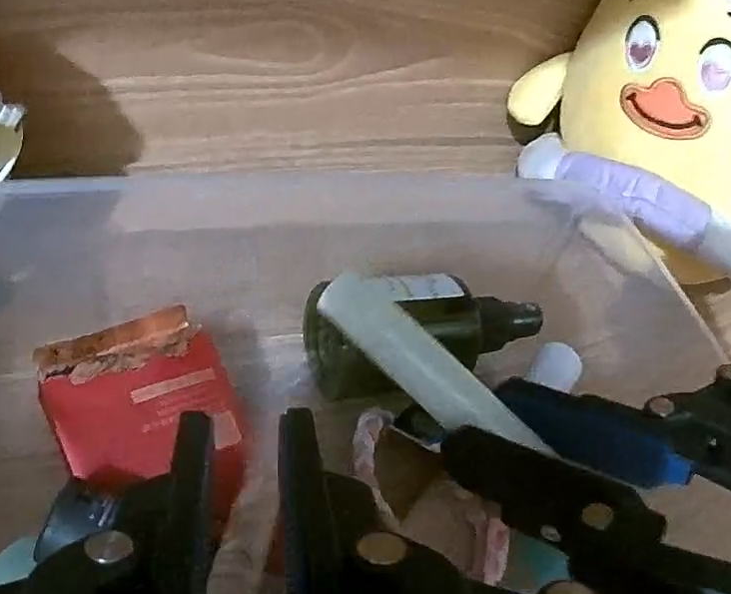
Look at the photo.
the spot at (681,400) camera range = 147 mm
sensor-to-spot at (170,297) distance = 198 mm
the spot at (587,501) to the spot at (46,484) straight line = 153 mm
